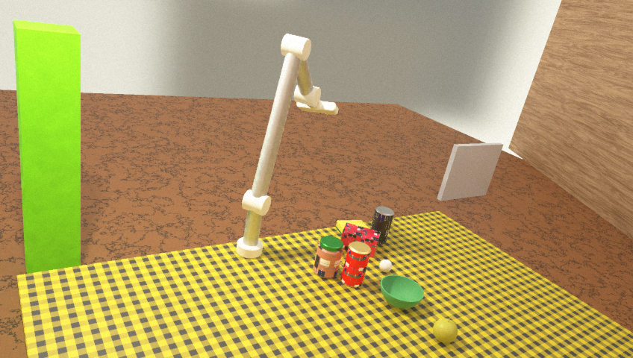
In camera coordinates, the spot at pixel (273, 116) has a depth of 4.3 feet.
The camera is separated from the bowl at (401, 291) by 4.6 feet.
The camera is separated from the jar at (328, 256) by 4.5 feet.
